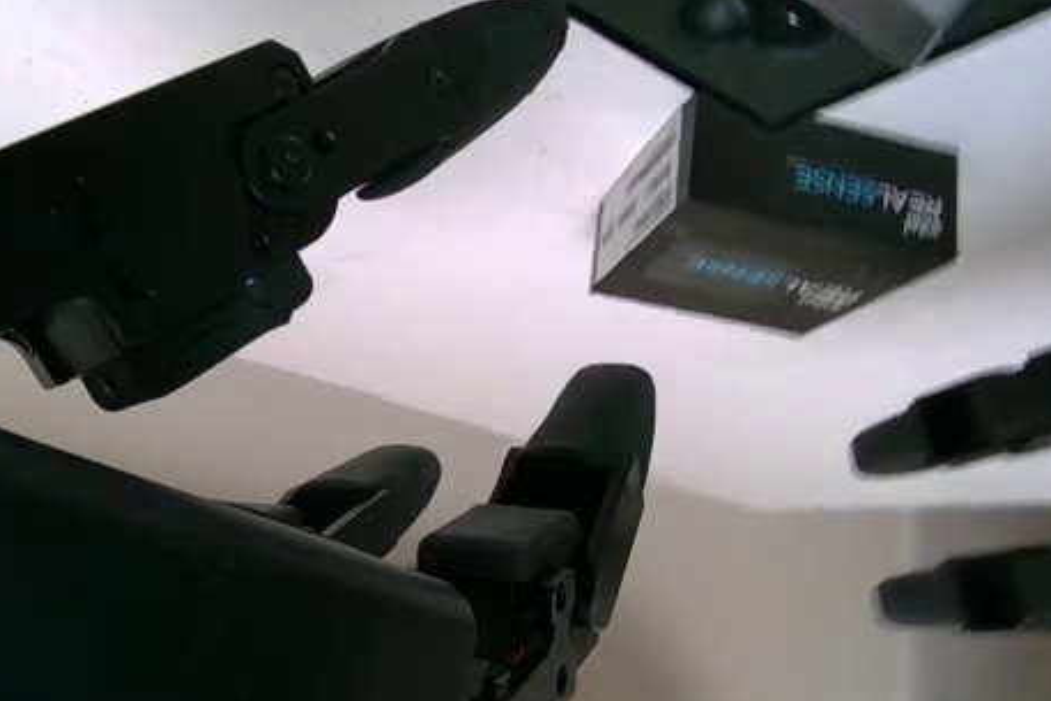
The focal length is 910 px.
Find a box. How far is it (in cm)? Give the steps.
Pixel: (737, 221)
Edges: (615, 187), (955, 255)
Span in the image = sqrt((955 - 615)**2 + (255 - 187)**2) = 347 px
Actual span ~ 11.6 cm
Distance = focal length * actual span / span in the image = 910 * 11.6 / 347 = 30.4 cm
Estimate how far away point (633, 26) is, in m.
0.203
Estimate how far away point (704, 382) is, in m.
0.596
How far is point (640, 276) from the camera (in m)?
0.342
